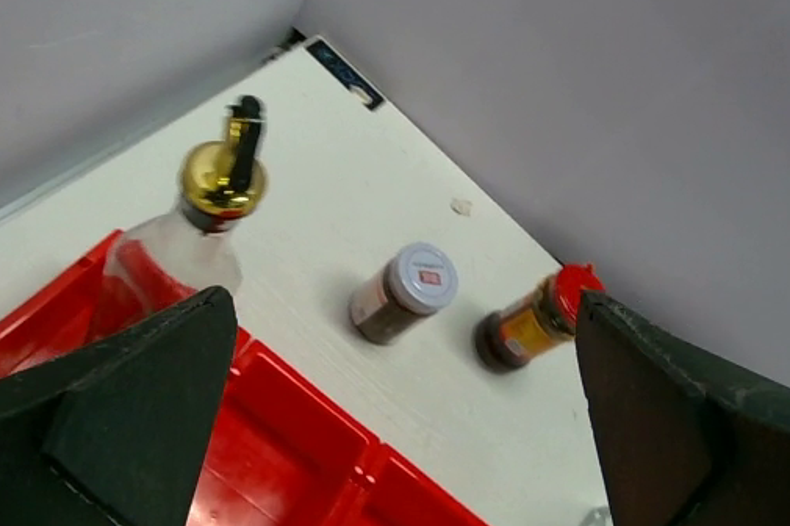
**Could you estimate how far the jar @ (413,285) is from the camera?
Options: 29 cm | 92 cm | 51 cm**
51 cm

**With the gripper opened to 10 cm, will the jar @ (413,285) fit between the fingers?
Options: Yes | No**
Yes

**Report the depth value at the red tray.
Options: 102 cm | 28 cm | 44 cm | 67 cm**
44 cm

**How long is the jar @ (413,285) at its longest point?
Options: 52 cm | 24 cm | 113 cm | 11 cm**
11 cm

